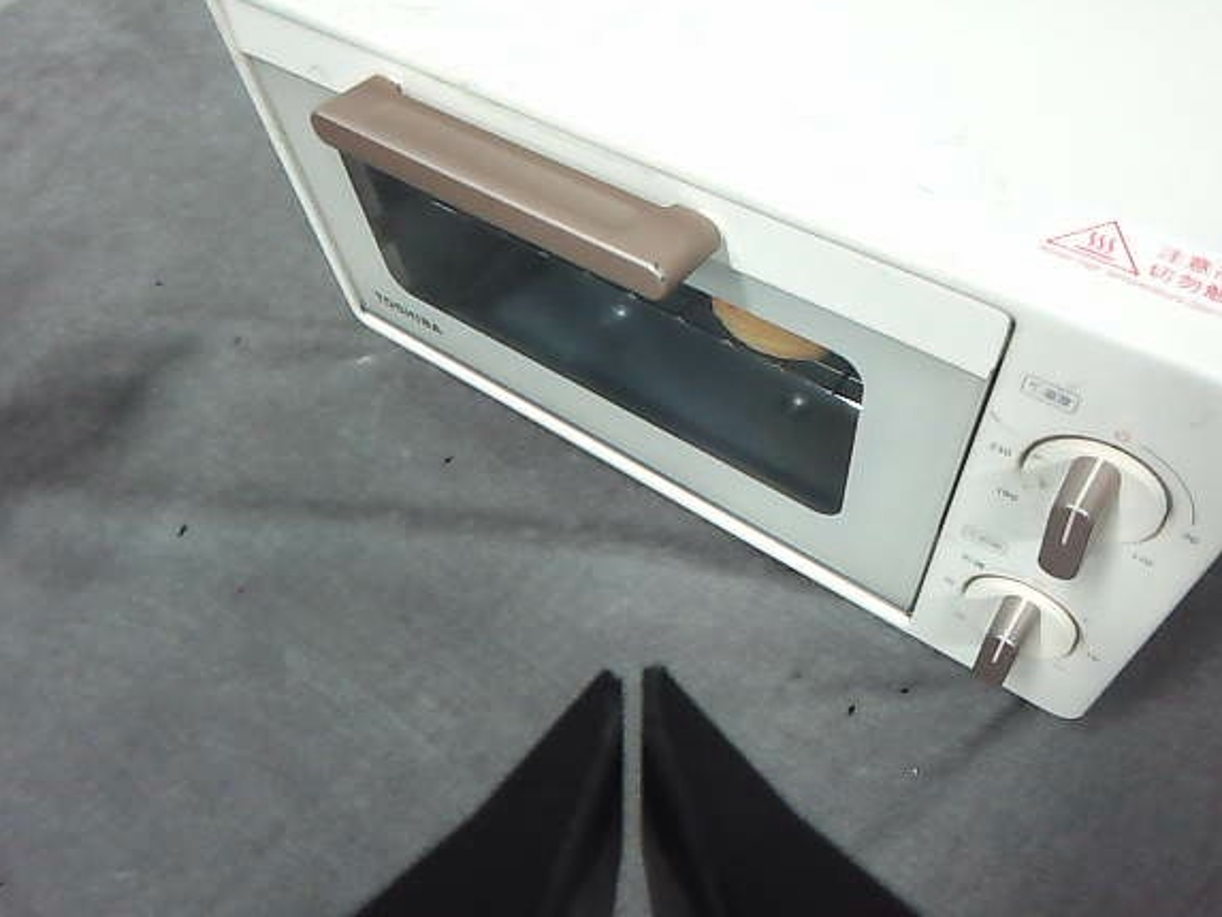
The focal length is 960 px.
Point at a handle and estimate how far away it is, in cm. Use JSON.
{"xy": [515, 186], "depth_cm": 27.6}
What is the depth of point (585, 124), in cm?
26.8
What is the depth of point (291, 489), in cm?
45.8
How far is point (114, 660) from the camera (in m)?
0.415
